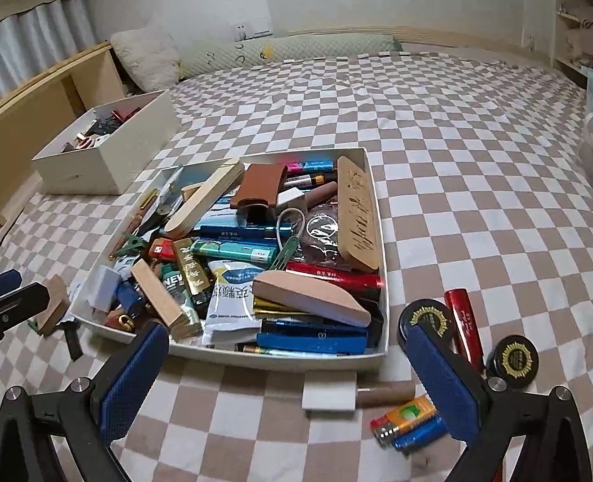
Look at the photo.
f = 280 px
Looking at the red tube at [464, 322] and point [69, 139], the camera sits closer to the red tube at [464, 322].
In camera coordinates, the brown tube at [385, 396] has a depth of 6.9 inches.
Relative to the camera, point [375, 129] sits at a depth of 18.0 inches.
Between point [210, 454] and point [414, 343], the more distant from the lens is point [210, 454].
